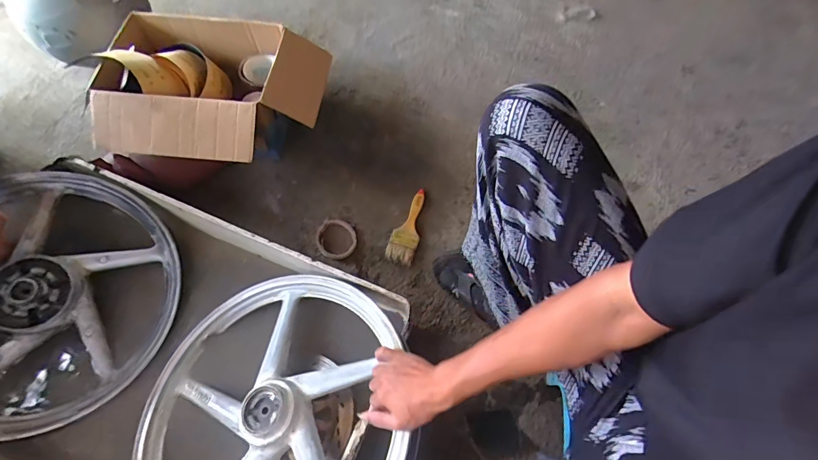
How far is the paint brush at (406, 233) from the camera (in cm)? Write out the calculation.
Opposite edges: (422, 189), (396, 262)
True span parallel to the image plane ≈ 16.5 cm
Span in the image = √((422 − 396)² + (262 − 189)²) = 77 px
Focal length ≈ 410 px
Distance from the camera = focal length × true span ÷ span in the image = 410 × 16.5 ÷ 77 = 87.9 cm
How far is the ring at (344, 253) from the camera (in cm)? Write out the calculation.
Opposite edges: (314, 239), (357, 239)
True span parallel to the image plane ≈ 8.9 cm
Span in the image = 357 − 314 = 43 px
Distance from the camera = focal length × true span ÷ span in the image = 410 × 8.9 ÷ 43 = 84.9 cm
